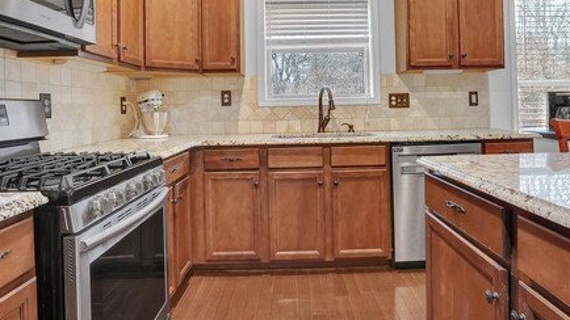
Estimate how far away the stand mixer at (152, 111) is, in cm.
302.7
